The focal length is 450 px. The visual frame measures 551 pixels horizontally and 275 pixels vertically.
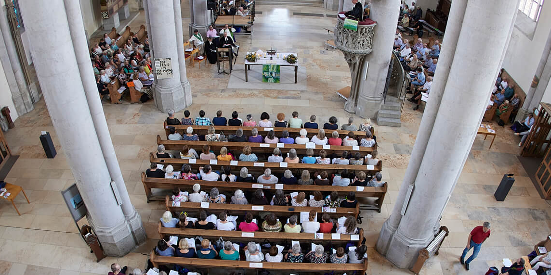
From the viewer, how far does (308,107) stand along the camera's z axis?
1488cm

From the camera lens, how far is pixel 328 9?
2523cm

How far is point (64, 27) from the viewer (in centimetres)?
690

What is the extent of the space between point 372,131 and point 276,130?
258 centimetres

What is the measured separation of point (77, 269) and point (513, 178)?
10.3 m

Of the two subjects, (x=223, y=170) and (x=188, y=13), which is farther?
(x=188, y=13)

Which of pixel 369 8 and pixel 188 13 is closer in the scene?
pixel 369 8

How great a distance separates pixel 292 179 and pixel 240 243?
1.82 meters

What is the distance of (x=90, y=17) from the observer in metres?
20.1

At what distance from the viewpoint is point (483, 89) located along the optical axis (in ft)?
22.8

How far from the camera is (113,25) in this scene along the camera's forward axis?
21451 millimetres

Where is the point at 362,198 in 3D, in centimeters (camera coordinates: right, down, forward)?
(213, 148, 1094)

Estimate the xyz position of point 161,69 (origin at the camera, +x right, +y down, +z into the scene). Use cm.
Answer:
(-345, -205, 1374)

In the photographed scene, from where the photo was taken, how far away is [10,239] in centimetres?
977

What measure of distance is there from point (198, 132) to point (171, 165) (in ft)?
5.92

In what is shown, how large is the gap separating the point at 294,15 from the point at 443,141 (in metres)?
17.9

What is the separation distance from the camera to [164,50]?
13625 mm

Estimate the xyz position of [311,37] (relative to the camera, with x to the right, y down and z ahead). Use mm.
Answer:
(1690, -4639, 21010)

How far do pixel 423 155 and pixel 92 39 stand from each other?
54.8 ft

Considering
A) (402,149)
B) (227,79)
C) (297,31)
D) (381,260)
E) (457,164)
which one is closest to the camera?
(457,164)

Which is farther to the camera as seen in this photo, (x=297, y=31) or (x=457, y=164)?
(x=297, y=31)

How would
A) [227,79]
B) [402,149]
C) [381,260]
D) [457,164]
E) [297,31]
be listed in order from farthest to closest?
1. [297,31]
2. [227,79]
3. [402,149]
4. [381,260]
5. [457,164]

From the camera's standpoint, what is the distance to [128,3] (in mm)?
23356
